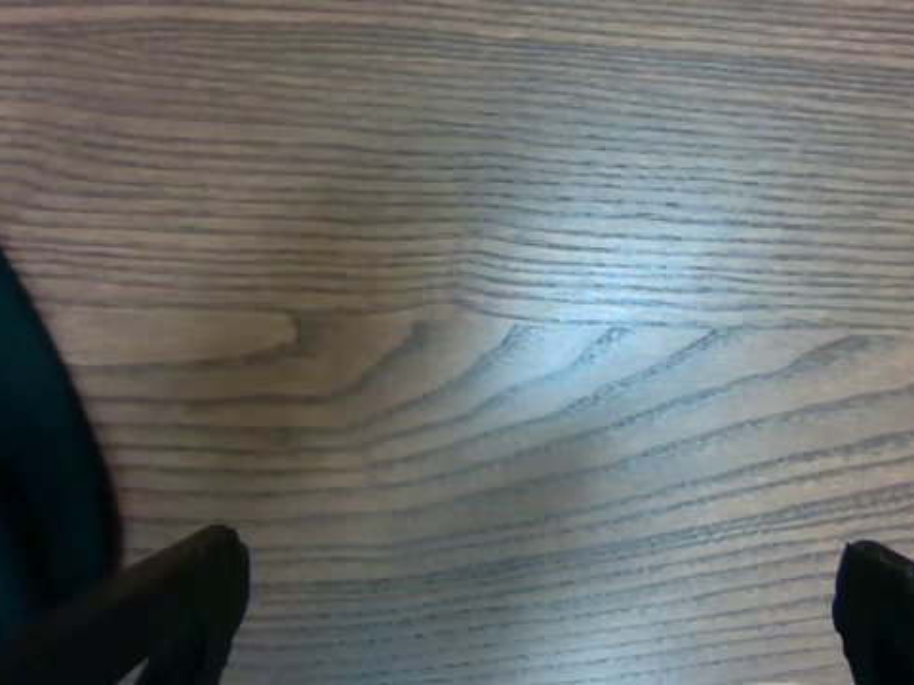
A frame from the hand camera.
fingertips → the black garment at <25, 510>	151 millimeters
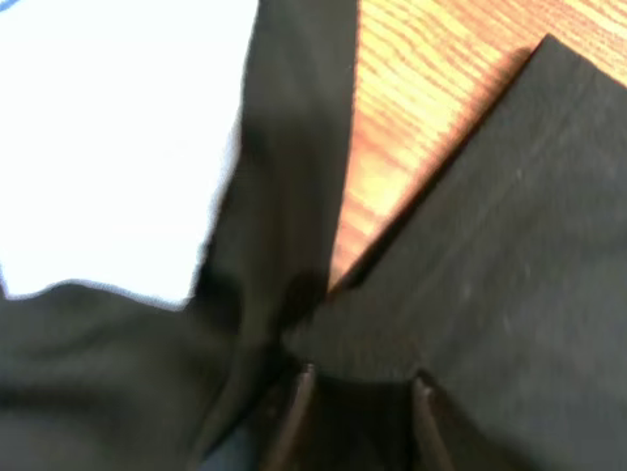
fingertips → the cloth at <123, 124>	82 millimeters
